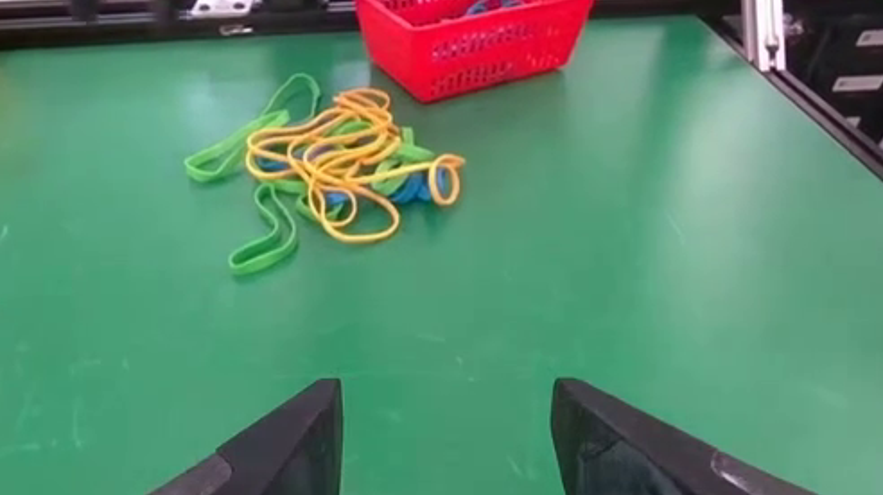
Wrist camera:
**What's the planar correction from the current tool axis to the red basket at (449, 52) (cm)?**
Right 2.5 centimeters and up 8.2 centimeters

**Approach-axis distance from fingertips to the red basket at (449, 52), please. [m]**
Roughly 0.315 meters

